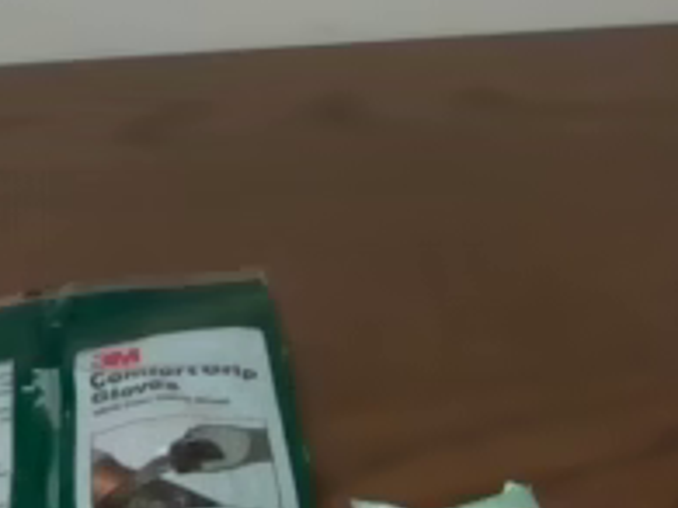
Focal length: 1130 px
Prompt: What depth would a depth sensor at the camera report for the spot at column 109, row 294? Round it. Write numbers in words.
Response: Thirty-nine centimetres.

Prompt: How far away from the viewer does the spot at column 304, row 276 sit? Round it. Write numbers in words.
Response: Forty-four centimetres.

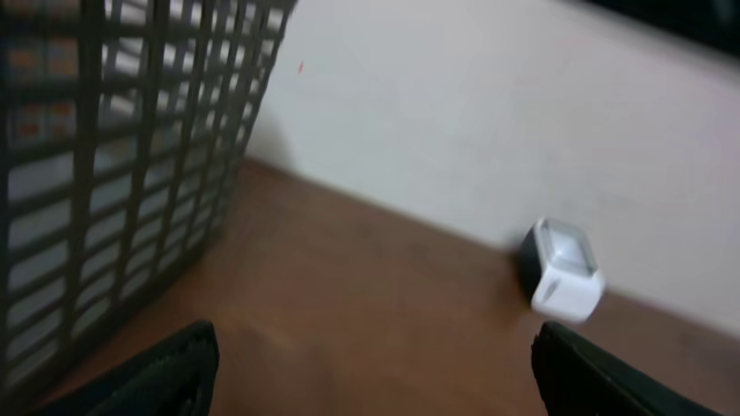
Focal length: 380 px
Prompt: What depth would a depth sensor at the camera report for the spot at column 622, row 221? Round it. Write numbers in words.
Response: Sixty centimetres.

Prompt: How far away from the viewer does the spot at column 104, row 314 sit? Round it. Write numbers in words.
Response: Twenty-four centimetres.

